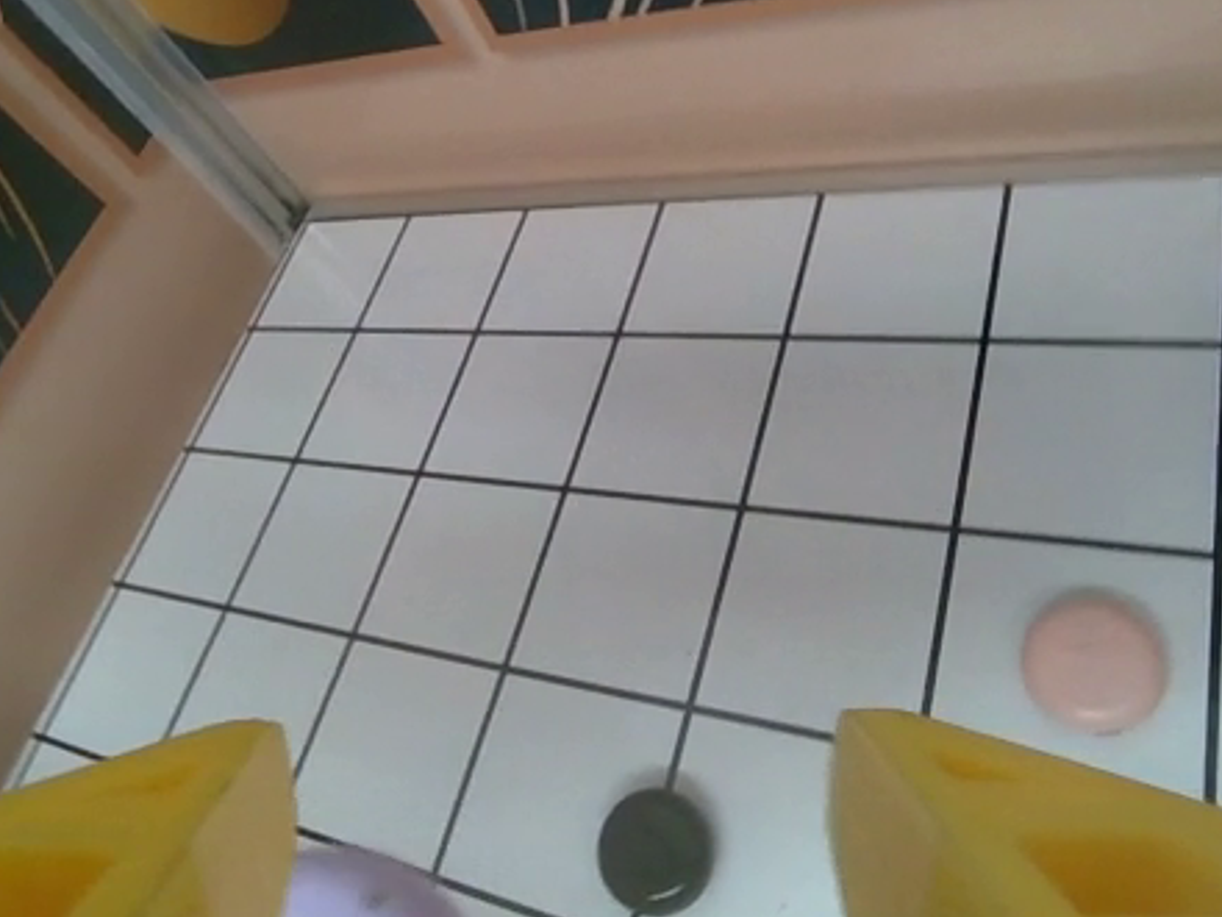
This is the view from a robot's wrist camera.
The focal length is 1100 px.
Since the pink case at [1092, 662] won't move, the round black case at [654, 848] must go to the right in the image to meet it.
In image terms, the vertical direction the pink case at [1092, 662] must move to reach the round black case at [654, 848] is down.
